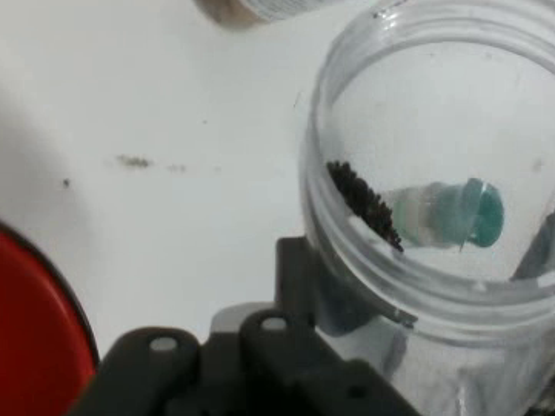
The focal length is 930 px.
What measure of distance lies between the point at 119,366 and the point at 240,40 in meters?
0.380

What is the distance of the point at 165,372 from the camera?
13.5 cm

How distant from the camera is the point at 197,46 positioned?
1.569 ft

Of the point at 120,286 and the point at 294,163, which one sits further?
the point at 294,163

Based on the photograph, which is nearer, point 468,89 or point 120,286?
point 468,89

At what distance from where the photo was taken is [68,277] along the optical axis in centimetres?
42.2

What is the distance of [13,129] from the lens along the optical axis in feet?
1.338

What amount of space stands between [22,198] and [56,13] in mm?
87

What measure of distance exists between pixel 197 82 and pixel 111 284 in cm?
11.5

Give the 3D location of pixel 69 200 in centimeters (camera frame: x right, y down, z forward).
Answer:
(-9.4, -0.4, 42.4)

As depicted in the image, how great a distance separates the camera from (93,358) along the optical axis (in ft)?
1.169

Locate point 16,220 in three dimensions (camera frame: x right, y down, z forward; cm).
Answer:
(-11.3, 0.5, 40.6)

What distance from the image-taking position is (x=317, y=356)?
0.137 meters

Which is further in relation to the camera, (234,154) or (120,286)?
(234,154)

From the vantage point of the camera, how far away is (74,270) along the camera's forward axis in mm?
424

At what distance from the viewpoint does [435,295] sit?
154 millimetres

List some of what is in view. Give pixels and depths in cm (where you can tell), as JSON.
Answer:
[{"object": "jar", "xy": [480, 117]}, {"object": "green-capped bottle", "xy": [457, 215]}, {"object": "red bowl", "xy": [36, 287], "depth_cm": 34.7}]

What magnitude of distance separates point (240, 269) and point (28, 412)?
152 mm
